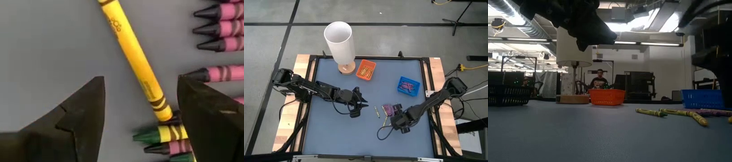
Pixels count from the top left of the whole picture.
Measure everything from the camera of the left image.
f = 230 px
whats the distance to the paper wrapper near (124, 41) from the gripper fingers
2.4 cm
